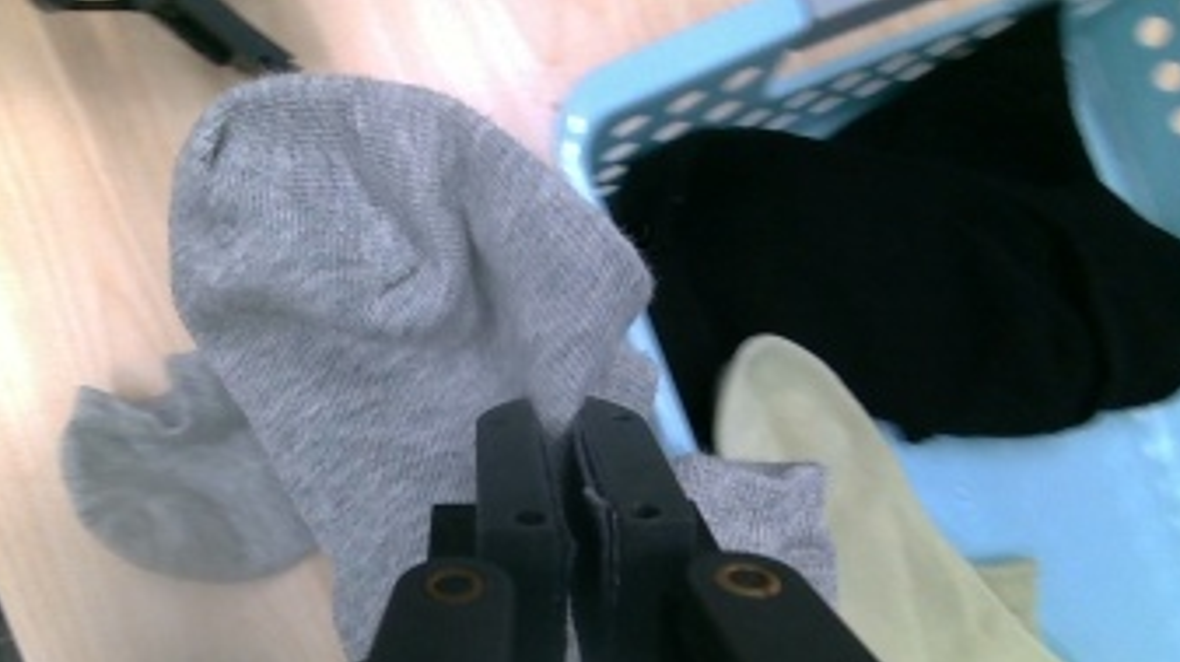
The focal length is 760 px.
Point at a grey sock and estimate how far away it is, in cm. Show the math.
Pixel: (183, 506)
Edge pixels: (125, 402), (226, 578)
Apparent span = sqrt((226 - 125)^2 + (578 - 402)^2) = 203 px
Real span: about 6.4 cm
Distance from the camera = focal length * real span / apparent span = 760 * 6.4 / 203 = 24.0 cm
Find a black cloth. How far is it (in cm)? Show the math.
Pixel: (922, 243)
Edge pixels: (876, 115), (986, 432)
Apparent span = sqrt((986 - 876)^2 + (432 - 115)^2) = 336 px
Real span: about 10.8 cm
Distance from the camera = focal length * real span / apparent span = 760 * 10.8 / 336 = 24.4 cm
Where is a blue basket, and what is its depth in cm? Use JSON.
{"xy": [1097, 499], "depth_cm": 25.6}
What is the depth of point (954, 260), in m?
0.239
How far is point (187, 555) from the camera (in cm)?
23.4
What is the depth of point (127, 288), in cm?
25.2
